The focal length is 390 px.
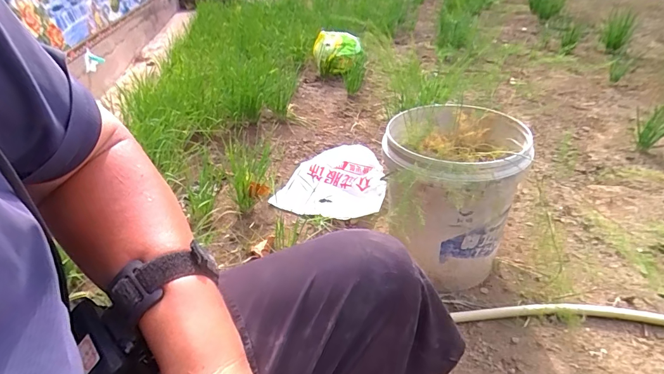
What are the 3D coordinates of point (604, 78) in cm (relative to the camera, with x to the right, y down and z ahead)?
(120.4, -48.0, 170.1)

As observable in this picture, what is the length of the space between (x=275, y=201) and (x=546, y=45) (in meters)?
1.93

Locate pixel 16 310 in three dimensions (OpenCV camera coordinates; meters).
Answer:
(-0.157, 0.062, 0.192)

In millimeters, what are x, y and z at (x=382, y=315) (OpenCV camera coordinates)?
(46, 117, 350)

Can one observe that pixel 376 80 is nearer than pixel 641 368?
No

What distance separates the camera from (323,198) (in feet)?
4.07

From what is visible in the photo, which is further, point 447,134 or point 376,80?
point 376,80

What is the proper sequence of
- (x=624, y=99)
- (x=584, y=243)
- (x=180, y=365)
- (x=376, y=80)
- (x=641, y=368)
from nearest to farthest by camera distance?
(x=180, y=365) → (x=641, y=368) → (x=584, y=243) → (x=624, y=99) → (x=376, y=80)

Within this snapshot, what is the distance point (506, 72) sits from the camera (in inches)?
76.51

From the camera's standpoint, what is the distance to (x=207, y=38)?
2521 millimetres

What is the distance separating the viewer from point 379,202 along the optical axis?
3.844ft

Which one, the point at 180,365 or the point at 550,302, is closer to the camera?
the point at 180,365

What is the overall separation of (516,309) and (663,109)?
947 millimetres

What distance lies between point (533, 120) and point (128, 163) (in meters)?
1.62

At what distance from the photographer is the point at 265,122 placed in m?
1.76

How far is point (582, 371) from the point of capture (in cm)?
73.8

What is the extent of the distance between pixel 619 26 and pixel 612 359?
6.093 ft

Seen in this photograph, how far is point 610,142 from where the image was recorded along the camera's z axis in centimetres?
136.9

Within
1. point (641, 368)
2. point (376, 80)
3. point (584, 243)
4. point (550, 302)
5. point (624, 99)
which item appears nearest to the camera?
point (641, 368)

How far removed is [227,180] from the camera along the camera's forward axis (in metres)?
1.31

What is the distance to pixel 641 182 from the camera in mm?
1184

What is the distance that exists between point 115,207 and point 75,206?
0.03m

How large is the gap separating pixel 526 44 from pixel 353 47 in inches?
39.71
